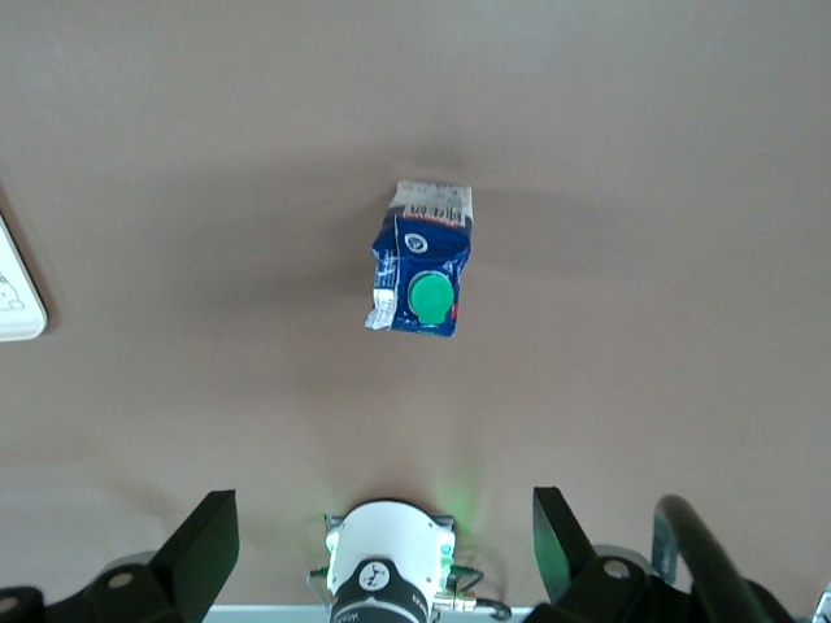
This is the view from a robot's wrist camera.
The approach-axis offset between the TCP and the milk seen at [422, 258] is 0.19 m.
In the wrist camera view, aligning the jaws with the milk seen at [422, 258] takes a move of 0.02 m to the right and 0.08 m up.
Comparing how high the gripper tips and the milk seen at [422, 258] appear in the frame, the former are lower.
